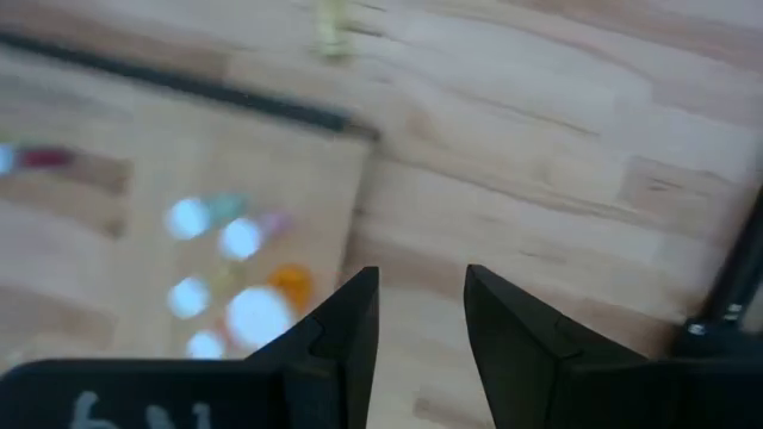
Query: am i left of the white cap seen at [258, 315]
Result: No.
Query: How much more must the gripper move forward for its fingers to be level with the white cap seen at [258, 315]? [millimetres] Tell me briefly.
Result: Roughly 135 mm ahead of the tips.
